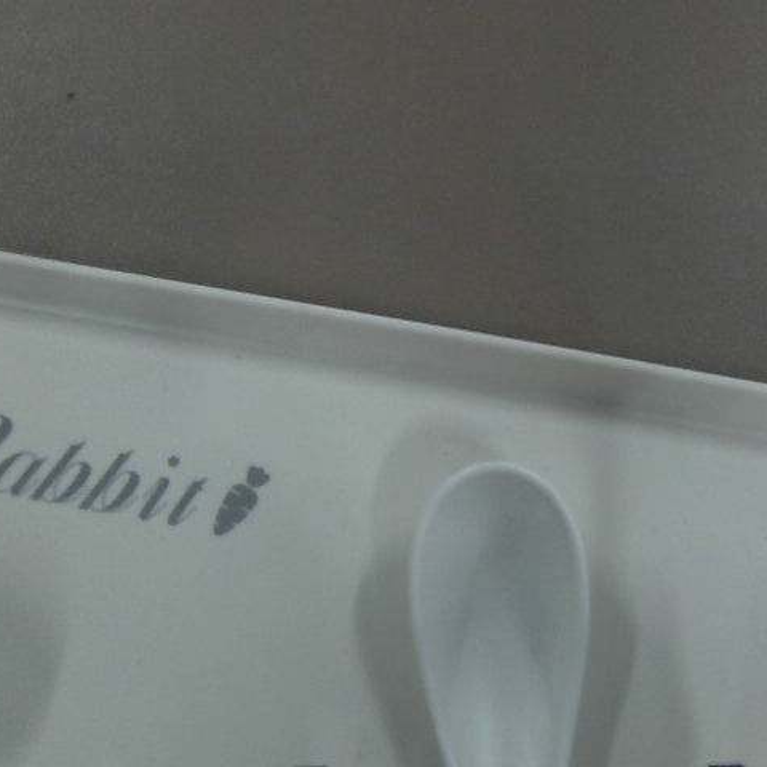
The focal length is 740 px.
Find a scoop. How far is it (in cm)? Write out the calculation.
Pixel: (497, 563)
Opposite edges: (413, 615), (587, 615)
Apparent size = 587 - 413 = 174 px
True size ≈ 3.7 cm
Distance from the camera = focal length × true size / apparent size = 740 × 3.7 / 174 = 15.7 cm
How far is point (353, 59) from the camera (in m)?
0.21
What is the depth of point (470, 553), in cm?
16.0
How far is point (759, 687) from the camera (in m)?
0.16
